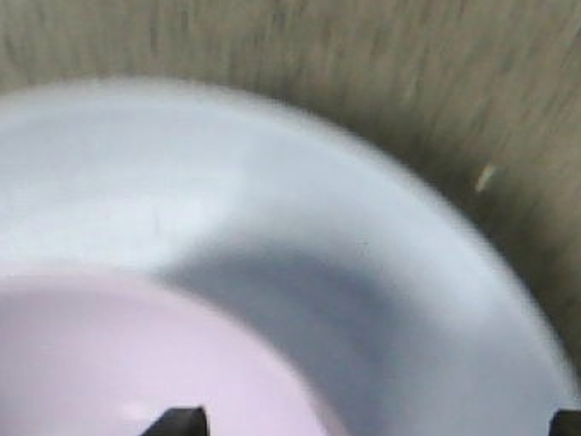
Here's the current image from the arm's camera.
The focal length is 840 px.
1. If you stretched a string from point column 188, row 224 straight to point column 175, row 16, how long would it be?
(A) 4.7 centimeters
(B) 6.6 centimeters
B
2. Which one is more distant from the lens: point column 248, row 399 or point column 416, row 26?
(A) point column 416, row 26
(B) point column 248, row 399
A
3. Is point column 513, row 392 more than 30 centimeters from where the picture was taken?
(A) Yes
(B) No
B
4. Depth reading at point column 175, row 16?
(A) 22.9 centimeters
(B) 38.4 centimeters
A
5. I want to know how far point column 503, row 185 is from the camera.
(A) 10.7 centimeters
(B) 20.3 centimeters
B
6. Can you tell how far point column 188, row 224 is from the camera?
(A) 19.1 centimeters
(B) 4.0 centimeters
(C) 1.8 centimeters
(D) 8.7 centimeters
A
